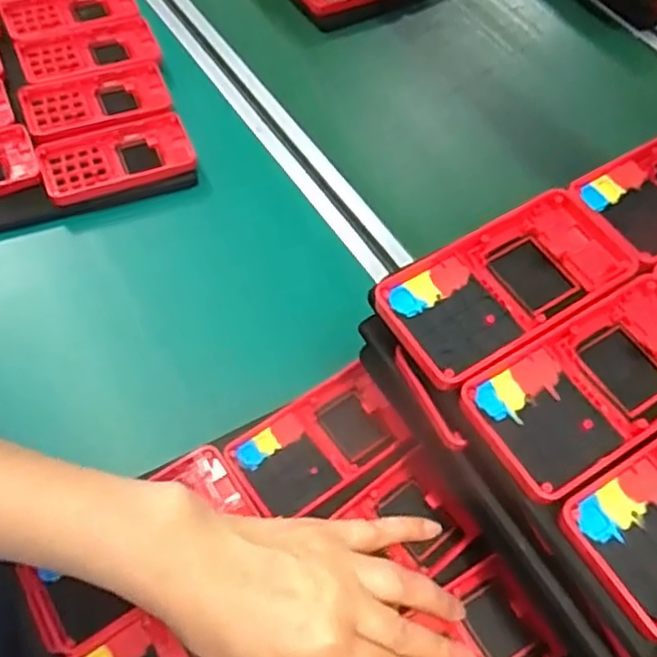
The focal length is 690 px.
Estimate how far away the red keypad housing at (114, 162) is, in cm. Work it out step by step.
Endpoints: (42, 177), (191, 140)
Physical size ≈ 12.8 cm
Size in pixels = √((191 - 42)² + (177 - 140)²) = 154 px
Depth = focal length · physical size / size in pixels = 690 · 12.8 / 154 = 57.4 cm
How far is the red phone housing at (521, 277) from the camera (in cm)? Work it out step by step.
Endpoints: (400, 343), (596, 222)
Physical size ≈ 11.4 cm
Size in pixels = √((596 - 400)² + (343 - 222)²) = 230 px
Depth = focal length · physical size / size in pixels = 690 · 11.4 / 230 = 34.2 cm
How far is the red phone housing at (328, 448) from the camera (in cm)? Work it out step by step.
Endpoints: (252, 497), (391, 406)
Physical size ≈ 10.1 cm
Size in pixels = √((391 - 252)² + (497 - 406)²) = 166 px
Depth = focal length · physical size / size in pixels = 690 · 10.1 / 166 = 42.0 cm
